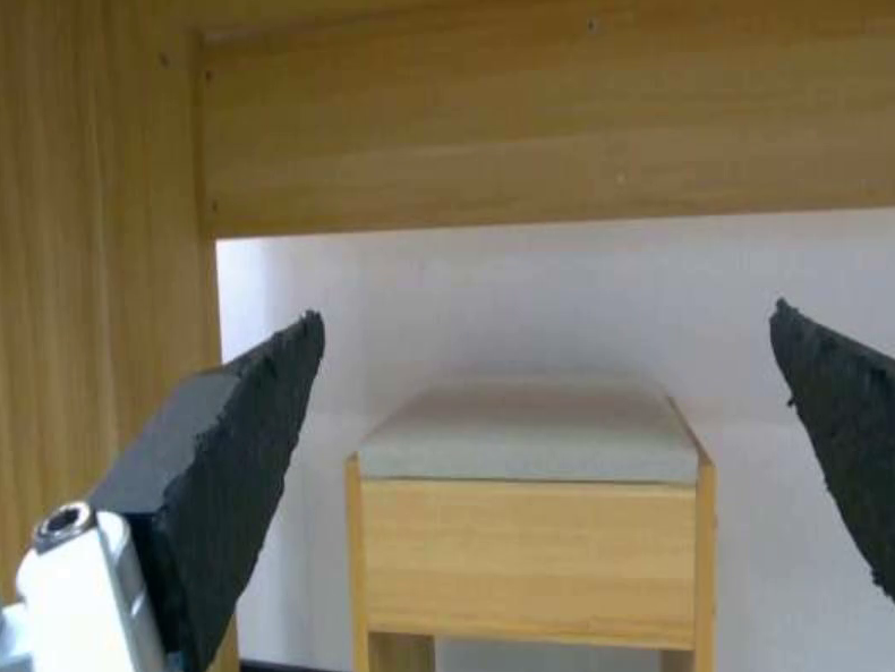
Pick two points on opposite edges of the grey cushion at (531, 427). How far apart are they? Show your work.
Actual span ≈ 30.4 cm
Edge pixels: (382, 424), (686, 432)
Apparent span = √((686 − 382)² + (432 − 424)²) = 304 px
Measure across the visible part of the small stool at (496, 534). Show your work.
Actual span ≈ 34.3 cm
Edge pixels: (349, 536), (714, 533)
Apparent span = √((714 − 349)² + (536 − 533)²) = 365 px
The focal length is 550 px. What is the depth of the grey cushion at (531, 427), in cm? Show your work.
Depth = focal length × actual span / apparent span = 550 × 30.4 / 304 = 55.0 cm
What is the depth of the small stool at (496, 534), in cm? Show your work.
Depth = focal length × actual span / apparent span = 550 × 34.3 / 365 = 51.7 cm
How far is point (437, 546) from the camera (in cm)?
52.8
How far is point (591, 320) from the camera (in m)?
0.752
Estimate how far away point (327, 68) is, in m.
0.702
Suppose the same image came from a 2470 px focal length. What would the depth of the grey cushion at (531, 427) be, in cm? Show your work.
Depth = focal length × actual span / apparent span = 2470 × 30.4 / 304 = 247.0 cm
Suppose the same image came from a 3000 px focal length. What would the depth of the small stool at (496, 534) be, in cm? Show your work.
Depth = focal length × actual span / apparent span = 3000 × 34.3 / 365 = 281.9 cm
